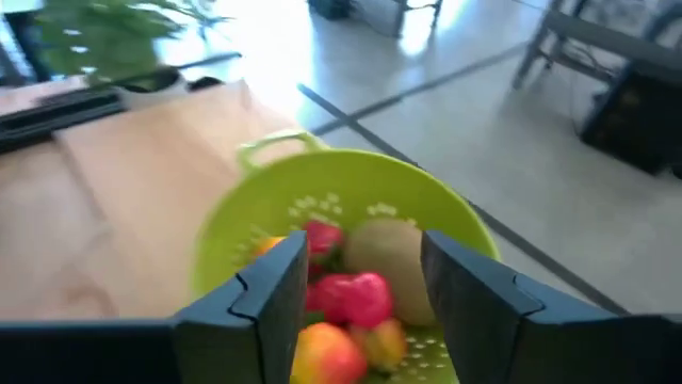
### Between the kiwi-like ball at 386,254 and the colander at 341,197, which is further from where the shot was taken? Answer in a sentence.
Looking at the colander at 341,197 and the kiwi-like ball at 386,254, the one further back is the colander.

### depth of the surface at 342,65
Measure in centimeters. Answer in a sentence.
Seen from the camera, the surface at 342,65 lies at a depth of 268.9 cm.

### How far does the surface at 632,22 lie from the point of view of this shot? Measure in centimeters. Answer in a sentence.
In camera coordinates, the surface at 632,22 has a depth of 281.4 cm.

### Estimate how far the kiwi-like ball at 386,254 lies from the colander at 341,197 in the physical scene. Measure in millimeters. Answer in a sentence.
A string stretched from the colander at 341,197 to the kiwi-like ball at 386,254 would measure 66 mm.

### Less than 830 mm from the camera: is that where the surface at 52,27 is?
Yes

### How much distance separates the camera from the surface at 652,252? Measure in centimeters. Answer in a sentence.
From the viewpoint of this photo, the surface at 652,252 is 162.2 cm away.

